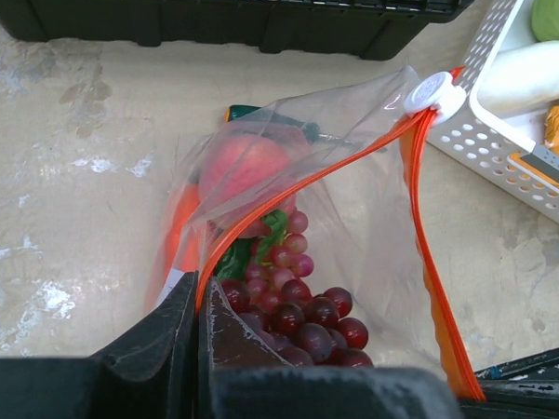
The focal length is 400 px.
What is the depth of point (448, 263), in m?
0.379
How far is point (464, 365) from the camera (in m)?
0.130
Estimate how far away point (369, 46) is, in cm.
38.3
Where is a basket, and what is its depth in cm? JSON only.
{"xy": [379, 10], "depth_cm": 29.7}
